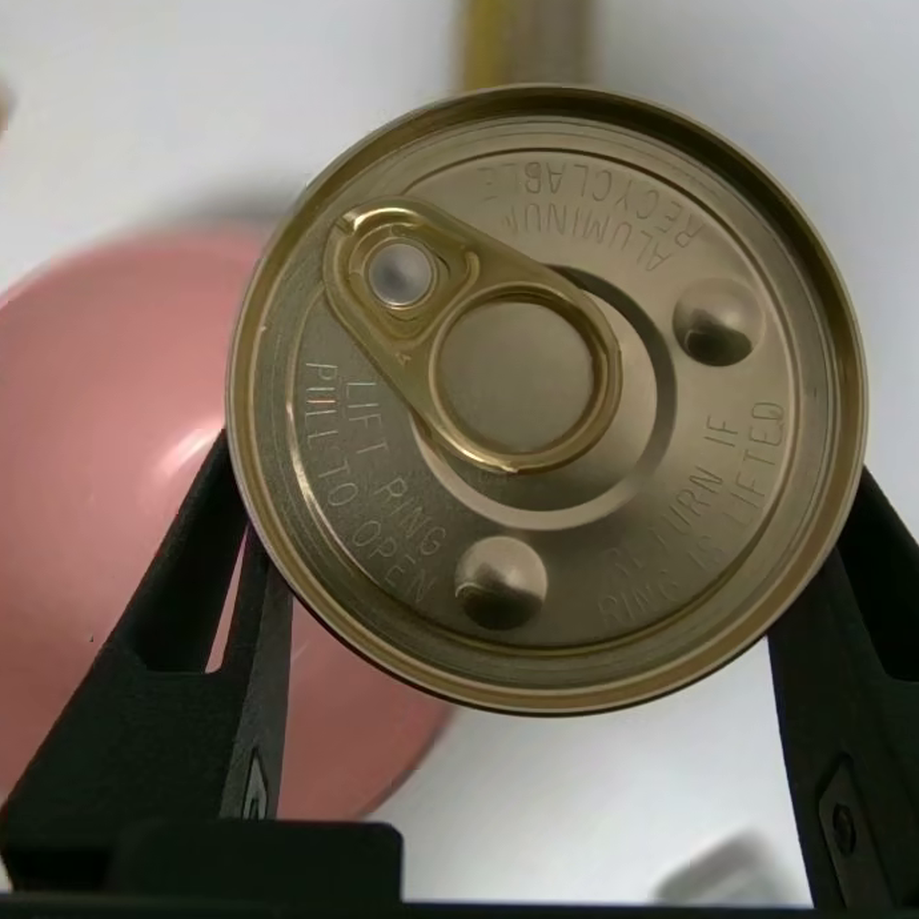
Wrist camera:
<question>What would the coordinates of the lid be in the camera's reference frame (x right, y down, z forward), in centimetres?</question>
<answer>(1.2, -0.7, 9.4)</answer>
